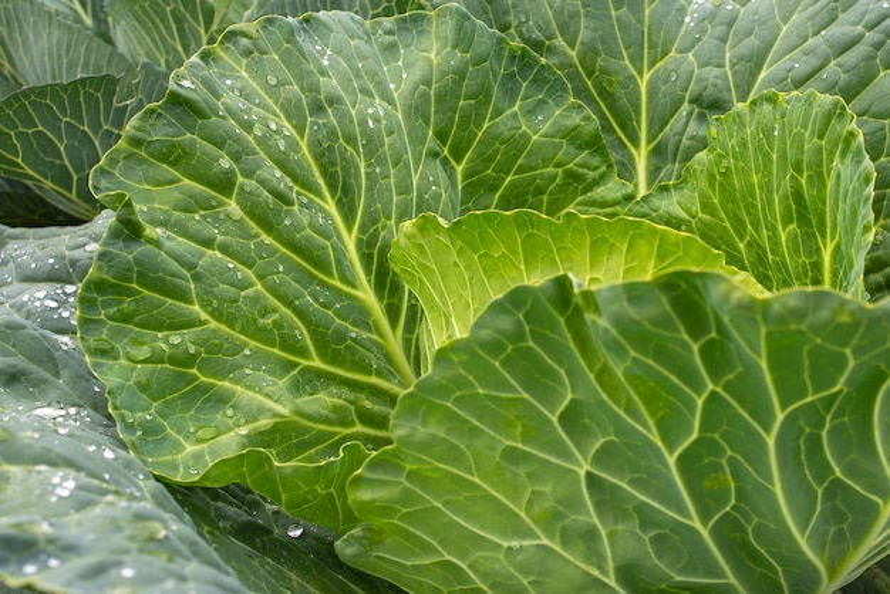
Operator: Nearer to camera: pixel (768, 74), or the light green leaf near (532, 259)? Answer in a sentence.
Robot: I'd say the light green leaf near (532, 259).
Operator: Does the leafy vegetable near (306, 235) fall at a range of less than 60 cm from the camera?
Robot: No
Operator: Estimate, in the real 3D scene, the distance from the leafy vegetable near (306, 235) to pixel (565, 246). Tell me briefly.
Robot: Approximately 14.1 cm.
Operator: Range to pixel (602, 257)? Tell me briefly.
Robot: Depth: 66.8 cm.
Operator: Please tell me the depth of pixel (565, 246) as seen from the camera. Tell me briefly.
Robot: Roughly 66.8 cm from the viewpoint.
Operator: What's the range from the camera to pixel (404, 364)? Tell me briefly.
Robot: About 76.2 cm from the camera.
